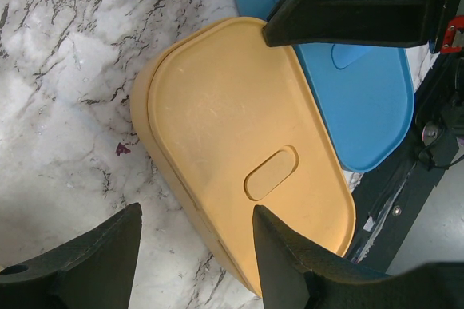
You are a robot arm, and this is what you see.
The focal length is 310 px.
(1) From the tips of the fingers, how far is it to the blue lid near (360,84) (inches)?
Solution: 6.7 inches
